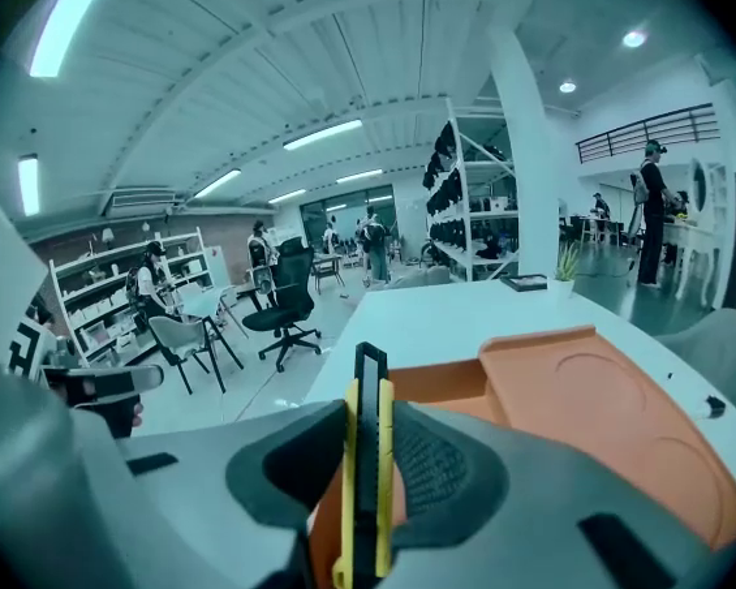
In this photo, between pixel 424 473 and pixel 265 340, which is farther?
pixel 265 340

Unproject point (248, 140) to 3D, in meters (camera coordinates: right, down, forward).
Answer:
(-1.950, -2.549, 2.493)

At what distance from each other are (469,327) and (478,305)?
113 millimetres

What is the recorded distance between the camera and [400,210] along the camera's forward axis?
5.141 m

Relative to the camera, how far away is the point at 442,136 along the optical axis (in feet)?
4.668

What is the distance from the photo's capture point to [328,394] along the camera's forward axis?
248 millimetres

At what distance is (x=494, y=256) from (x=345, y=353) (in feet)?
6.043

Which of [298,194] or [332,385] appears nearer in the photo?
[332,385]

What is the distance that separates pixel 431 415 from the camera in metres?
0.080

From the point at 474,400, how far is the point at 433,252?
3.702 metres

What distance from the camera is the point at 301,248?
1891mm

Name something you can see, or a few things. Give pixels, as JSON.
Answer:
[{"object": "utility knife", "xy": [368, 507]}]

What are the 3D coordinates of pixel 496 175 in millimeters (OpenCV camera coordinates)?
(1339, -1271, 1682)

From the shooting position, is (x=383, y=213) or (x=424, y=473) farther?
(x=383, y=213)

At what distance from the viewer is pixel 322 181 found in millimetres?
4885

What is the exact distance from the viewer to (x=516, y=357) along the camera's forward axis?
0.488 ft

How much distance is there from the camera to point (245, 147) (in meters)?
2.696

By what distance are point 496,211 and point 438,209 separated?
1116mm
